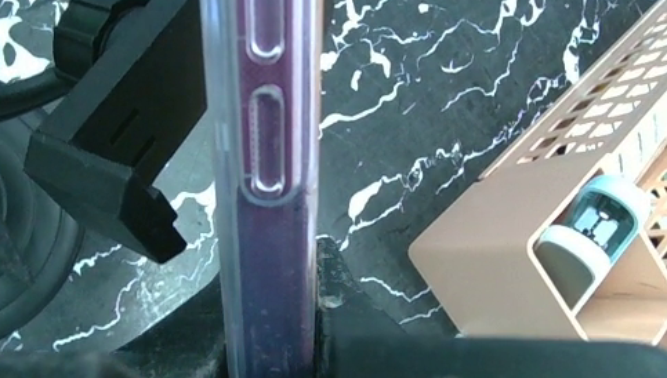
Question: Camera distance of pixel column 301, row 243? In inches, please.
Answer: 2.7 inches

Question: Camera distance of pixel column 381, row 305? In inches, please.
Answer: 12.5 inches

Question: Camera distance of pixel column 486, row 246? In inches, please.
Answer: 10.8 inches

